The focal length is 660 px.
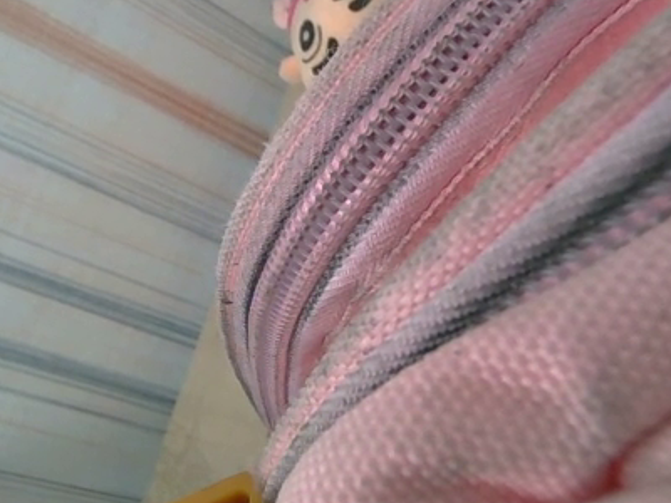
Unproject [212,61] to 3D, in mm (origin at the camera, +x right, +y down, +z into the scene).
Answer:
(-136, -210, 722)

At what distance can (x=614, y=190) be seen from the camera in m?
0.06

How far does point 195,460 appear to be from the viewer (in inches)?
21.88

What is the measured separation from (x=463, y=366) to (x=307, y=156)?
2.09 inches

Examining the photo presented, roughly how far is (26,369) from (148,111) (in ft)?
0.94

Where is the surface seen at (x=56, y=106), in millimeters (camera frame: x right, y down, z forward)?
(-274, -142, 635)

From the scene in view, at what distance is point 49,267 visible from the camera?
0.63 m

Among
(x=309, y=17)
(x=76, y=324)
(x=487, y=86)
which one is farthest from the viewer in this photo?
(x=76, y=324)

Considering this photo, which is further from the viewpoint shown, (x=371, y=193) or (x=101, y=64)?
(x=101, y=64)

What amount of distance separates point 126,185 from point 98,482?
30.3 centimetres

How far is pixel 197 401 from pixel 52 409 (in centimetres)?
15.3

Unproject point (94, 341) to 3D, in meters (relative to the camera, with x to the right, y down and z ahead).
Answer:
(-0.243, 0.090, 0.652)

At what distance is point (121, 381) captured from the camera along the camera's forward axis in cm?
66.4

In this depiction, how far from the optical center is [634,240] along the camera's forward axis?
6.1cm

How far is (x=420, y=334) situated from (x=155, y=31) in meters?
0.70

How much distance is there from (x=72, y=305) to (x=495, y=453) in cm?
64.5

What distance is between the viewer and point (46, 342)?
0.63 metres

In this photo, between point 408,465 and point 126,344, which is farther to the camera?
point 126,344

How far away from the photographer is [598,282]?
0.06m

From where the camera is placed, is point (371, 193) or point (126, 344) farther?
point (126, 344)

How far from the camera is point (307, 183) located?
10.4 centimetres

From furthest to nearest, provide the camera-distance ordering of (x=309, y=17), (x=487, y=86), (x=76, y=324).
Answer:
(x=76, y=324) > (x=309, y=17) > (x=487, y=86)

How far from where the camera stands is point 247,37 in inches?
29.34
